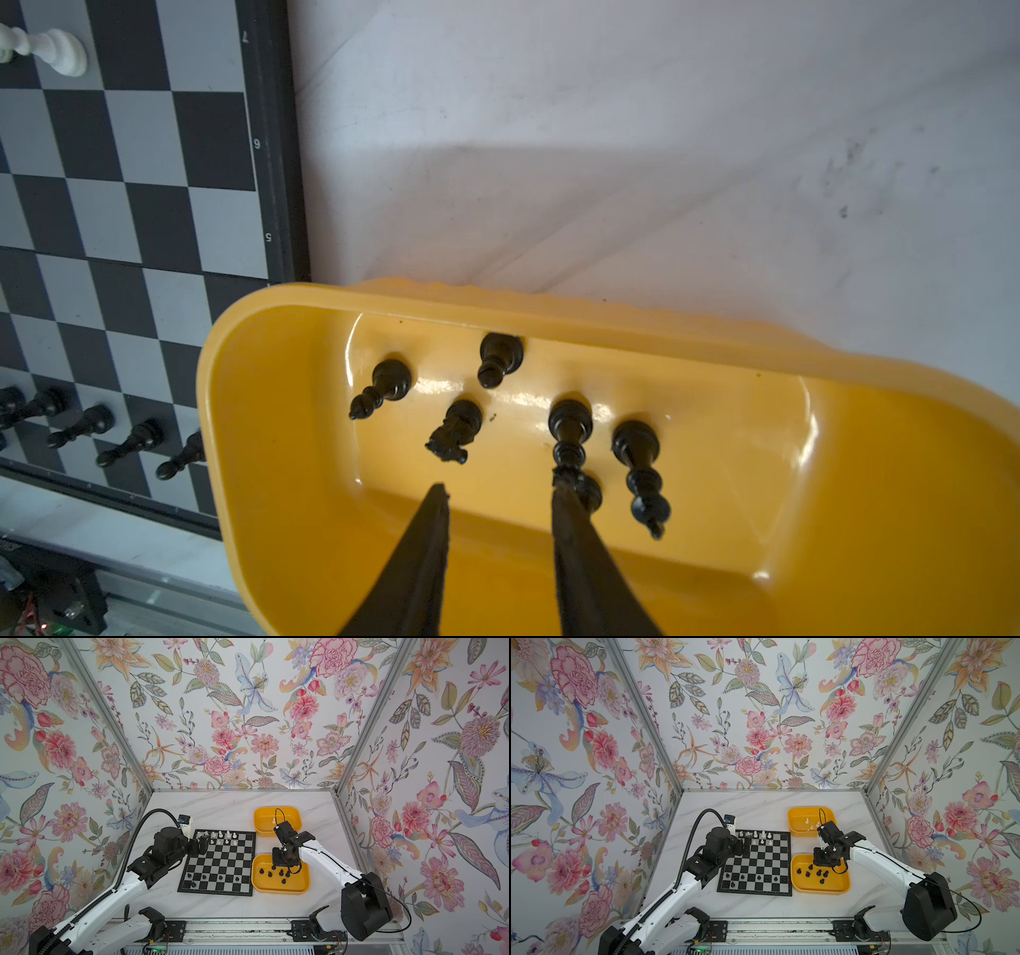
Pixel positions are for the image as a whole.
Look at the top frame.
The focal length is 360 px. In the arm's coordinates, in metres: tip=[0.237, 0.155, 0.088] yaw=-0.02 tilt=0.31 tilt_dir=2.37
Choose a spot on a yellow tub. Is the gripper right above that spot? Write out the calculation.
Yellow tub: at (278, 441)
Where the gripper would land: (528, 376)
Offset right in the picture ≈ -0.105 m
Offset up in the picture ≈ -0.022 m
Picture right, in the arm's axes = (cos(yaw), sin(yaw)) = (cos(-0.02), sin(-0.02)) = (1.000, -0.020)
Picture up, in the arm's axes = (-sin(yaw), cos(yaw)) = (0.020, 1.000)
Move = offset right × picture right + offset up × picture up = -0.105 × (1.000, -0.020) + (-0.022) × (0.020, 1.000) = (-0.105, -0.020) m
New position = tip + move = (0.237, 0.155) + (-0.105, -0.020) = (0.132, 0.135) m
Length of the move = √((-0.105)² + (-0.020)²) = 0.107 m
Lined up (within 0.02 m)? 0.107 ≥ 0.02, so no
